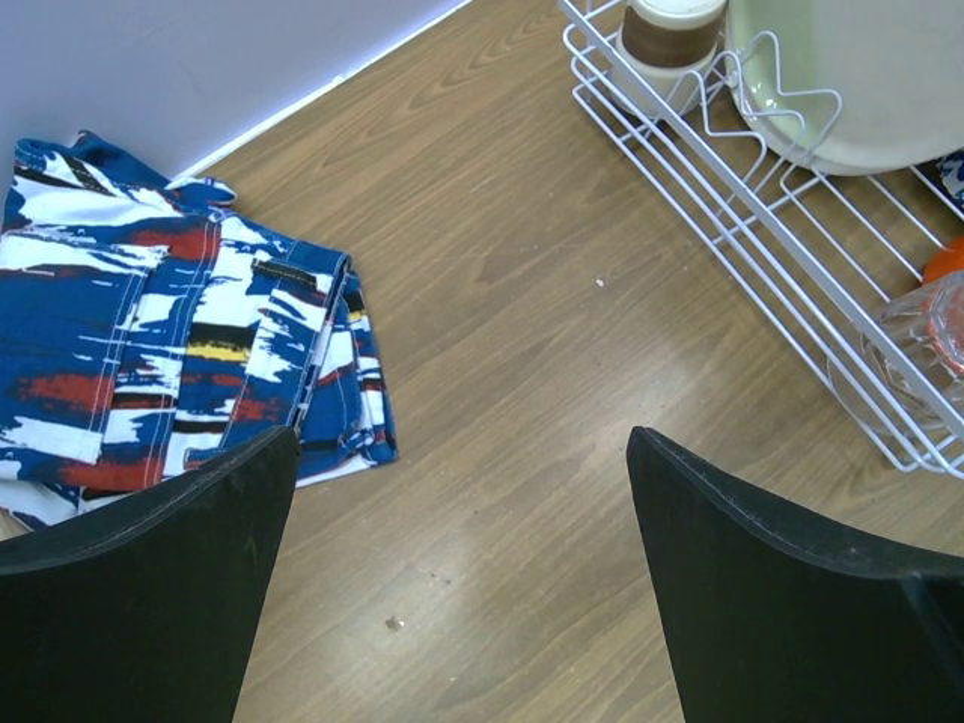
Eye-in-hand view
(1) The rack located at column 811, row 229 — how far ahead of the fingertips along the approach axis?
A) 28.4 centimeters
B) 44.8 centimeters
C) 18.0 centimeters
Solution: A
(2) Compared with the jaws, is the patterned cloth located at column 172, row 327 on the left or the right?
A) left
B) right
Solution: A
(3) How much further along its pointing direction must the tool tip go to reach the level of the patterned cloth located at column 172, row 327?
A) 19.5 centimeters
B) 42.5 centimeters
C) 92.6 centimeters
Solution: A
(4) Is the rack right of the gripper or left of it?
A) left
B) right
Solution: B
